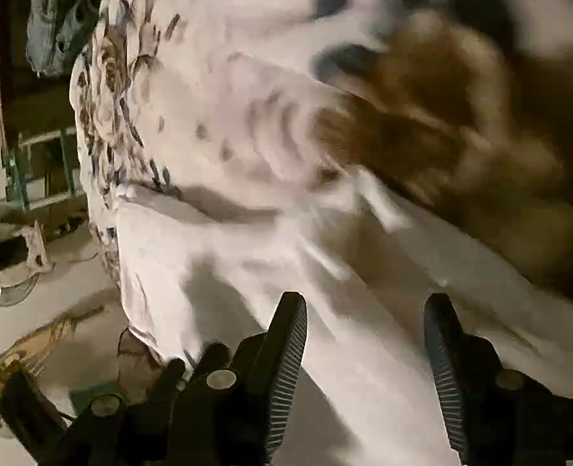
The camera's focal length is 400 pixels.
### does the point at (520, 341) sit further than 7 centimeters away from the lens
yes

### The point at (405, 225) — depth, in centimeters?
approx. 14.5 centimeters

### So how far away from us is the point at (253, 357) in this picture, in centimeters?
approx. 9.9 centimeters

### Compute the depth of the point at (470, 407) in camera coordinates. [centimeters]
approx. 7.1 centimeters

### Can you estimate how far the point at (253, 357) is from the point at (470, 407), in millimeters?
approx. 54 millimeters

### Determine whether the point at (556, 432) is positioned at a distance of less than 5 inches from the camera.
yes

